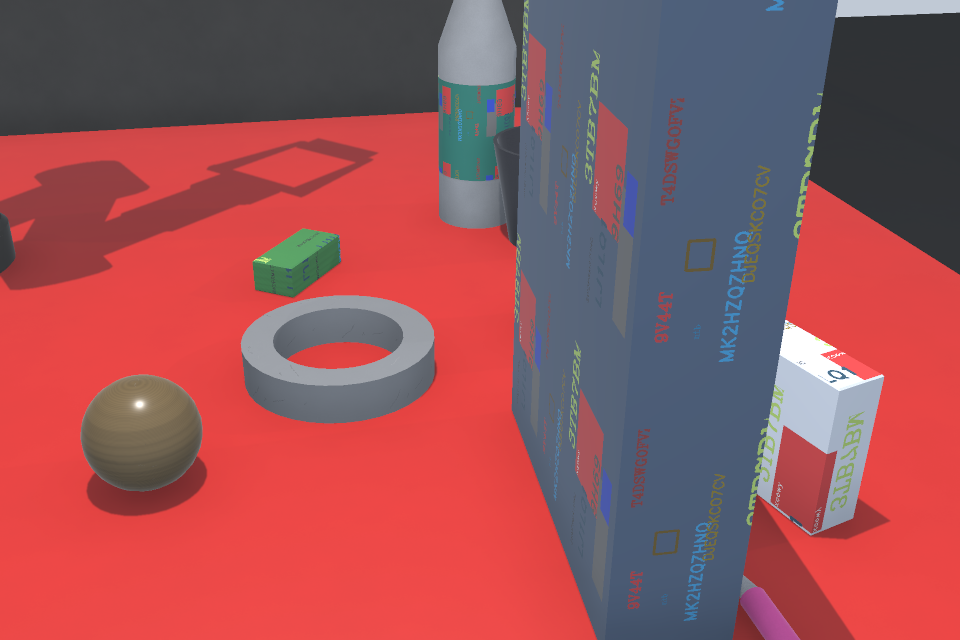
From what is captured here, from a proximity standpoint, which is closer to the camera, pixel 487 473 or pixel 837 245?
pixel 487 473

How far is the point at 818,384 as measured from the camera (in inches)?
17.98

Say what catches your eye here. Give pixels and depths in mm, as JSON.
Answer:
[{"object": "box", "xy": [296, 262], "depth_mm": 701}]

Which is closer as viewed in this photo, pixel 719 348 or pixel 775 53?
pixel 775 53

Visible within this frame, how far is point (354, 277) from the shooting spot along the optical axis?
2.412 feet

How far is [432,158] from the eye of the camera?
3.208 ft

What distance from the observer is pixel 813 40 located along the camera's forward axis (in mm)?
310

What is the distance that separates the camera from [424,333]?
1.996 ft

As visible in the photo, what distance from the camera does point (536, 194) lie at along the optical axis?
0.478 meters

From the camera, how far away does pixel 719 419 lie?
14.52 inches

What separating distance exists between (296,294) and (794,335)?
1.152 ft

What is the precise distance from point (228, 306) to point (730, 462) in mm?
412

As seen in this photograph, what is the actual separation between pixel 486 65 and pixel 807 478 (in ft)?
1.363

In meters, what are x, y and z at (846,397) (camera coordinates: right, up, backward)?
(0.161, -0.034, -0.451)

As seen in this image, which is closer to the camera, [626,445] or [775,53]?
[775,53]

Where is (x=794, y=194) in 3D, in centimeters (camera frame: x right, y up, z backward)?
(10.2, 4.1, -33.3)

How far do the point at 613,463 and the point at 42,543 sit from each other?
271 millimetres

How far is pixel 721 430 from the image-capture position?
1.218 ft
